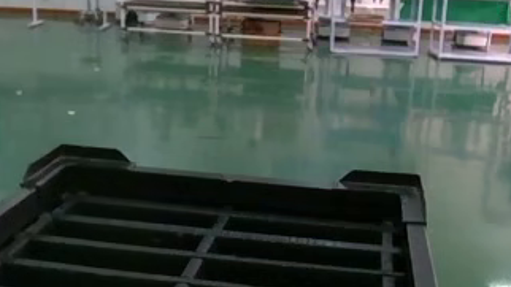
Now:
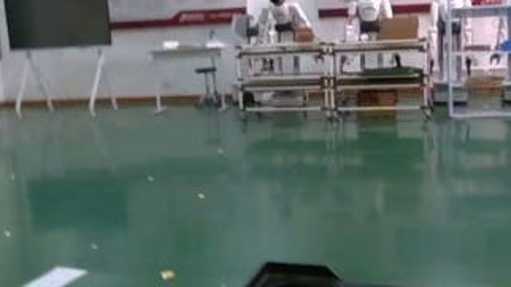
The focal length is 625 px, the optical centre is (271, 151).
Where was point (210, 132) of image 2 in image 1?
[89, 50]
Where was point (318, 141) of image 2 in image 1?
[201, 67]
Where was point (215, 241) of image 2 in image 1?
hidden
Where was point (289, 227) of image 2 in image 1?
[159, 147]
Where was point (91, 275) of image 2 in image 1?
out of view
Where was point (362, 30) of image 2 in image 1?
out of view
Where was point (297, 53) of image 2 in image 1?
out of view
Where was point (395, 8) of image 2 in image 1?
out of view
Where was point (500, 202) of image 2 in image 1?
[365, 134]
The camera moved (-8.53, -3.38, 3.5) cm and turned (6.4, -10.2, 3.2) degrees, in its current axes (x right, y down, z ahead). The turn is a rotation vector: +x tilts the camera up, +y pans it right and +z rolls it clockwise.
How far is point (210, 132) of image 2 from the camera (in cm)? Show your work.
In image 1: (89, 50)
Lens distortion: small
Corrected for the turn = (89, 50) rotated by (-6.4, 10.2, -3.2) degrees = (203, 130)
Disparity in x = 203 − 210 = -7 px, too small to triangulate
Depth by eye ≈ 627.0 cm
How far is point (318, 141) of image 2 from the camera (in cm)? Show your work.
In image 1: (201, 67)
Lens distortion: small
Corrected for the turn = (201, 67) rotated by (-6.4, 10.2, -3.2) degrees = (310, 139)
Disparity in x = 310 − 318 = -8 px, too small to triangulate
Depth by eye ≈ 559.1 cm
